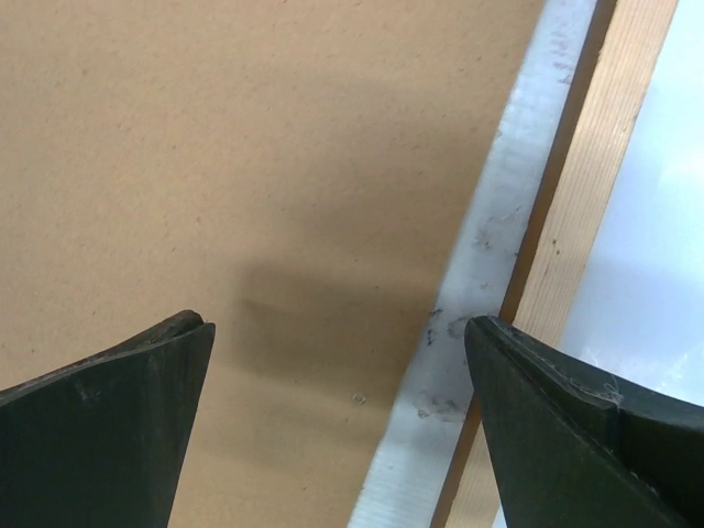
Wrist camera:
The surface at (167, 141) and the surface at (573, 53) are 0.13 metres apart.
The camera's distance to the surface at (601, 197) comes out to 0.14 metres.
The distance between the lens and the surface at (645, 348) is 0.16 metres.
From the viewpoint of this photo, the surface at (573, 53) is 0.14 metres away.
Of the surface at (42, 395) and the surface at (167, 141), the one with the larger depth is the surface at (167, 141).
